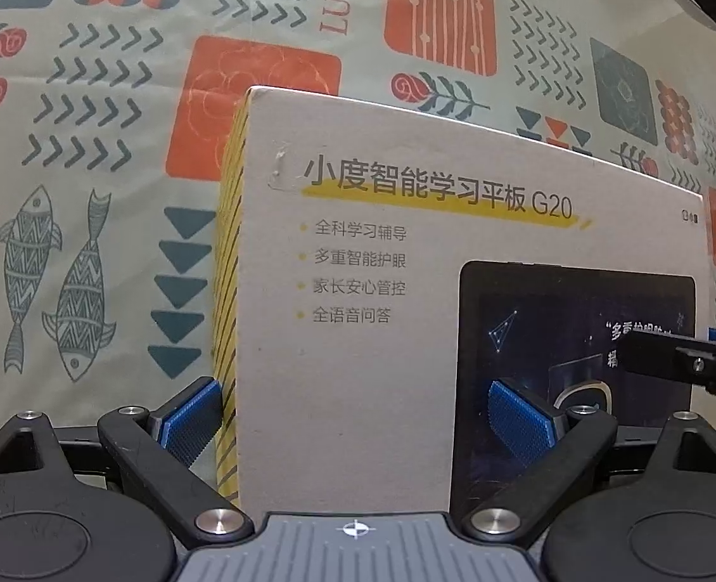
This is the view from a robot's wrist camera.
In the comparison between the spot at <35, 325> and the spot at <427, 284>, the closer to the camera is the spot at <427, 284>.
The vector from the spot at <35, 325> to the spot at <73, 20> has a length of 19.9 cm.
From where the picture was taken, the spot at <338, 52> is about 29.6 cm away.
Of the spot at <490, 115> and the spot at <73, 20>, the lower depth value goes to the spot at <73, 20>.
